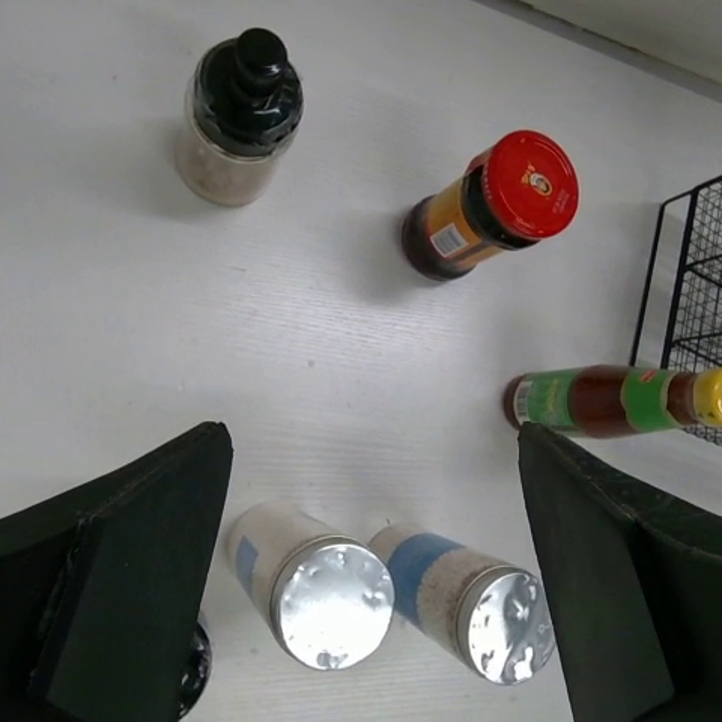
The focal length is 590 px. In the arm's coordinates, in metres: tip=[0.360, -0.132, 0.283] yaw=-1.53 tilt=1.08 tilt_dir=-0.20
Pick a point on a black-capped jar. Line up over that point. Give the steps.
Black-capped jar: at (244, 97)
Going straight down, the gripper lands at: (225, 444)
Offset right in the picture ≈ -0.015 m, after correcting for the viewing angle (in raw pixels, the point is right of the landing spot)
Offset up in the picture ≈ 0.174 m
Picture right, in the arm's axes = (cos(yaw), sin(yaw)) = (cos(-1.53), sin(-1.53)) = (0.041, -0.999)
Picture up, in the arm's axes = (-sin(yaw), cos(yaw)) = (0.999, 0.041)
Move = offset right × picture right + offset up × picture up = -0.015 × (0.041, -0.999) + 0.174 × (0.999, 0.041) = (0.173, 0.022) m
Target = tip + move = (0.360, -0.132) + (0.173, 0.022) = (0.533, -0.110) m
Distance to move = √(0.173² + 0.022²) = 0.174 m
Lined up already (within 0.02 m)? 0.174 ≥ 0.02, so no
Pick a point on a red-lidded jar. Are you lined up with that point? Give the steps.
Red-lidded jar: at (515, 199)
Going straight down, the gripper lands at: (225, 444)
Offset right in the picture ≈ 0.139 m
Offset up in the picture ≈ 0.139 m
Picture right, in the arm's axes = (cos(yaw), sin(yaw)) = (cos(-1.53), sin(-1.53)) = (0.041, -0.999)
Picture up, in the arm's axes = (-sin(yaw), cos(yaw)) = (0.999, 0.041)
Move = offset right × picture right + offset up × picture up = 0.139 × (0.041, -0.999) + 0.139 × (0.999, 0.041) = (0.145, -0.133) m
Target = tip + move = (0.360, -0.132) + (0.145, -0.133) = (0.505, -0.265) m
Distance to move = √(0.145² + (-0.133)²) = 0.197 m
Lined up (within 0.02 m)? 0.197 ≥ 0.02, so no
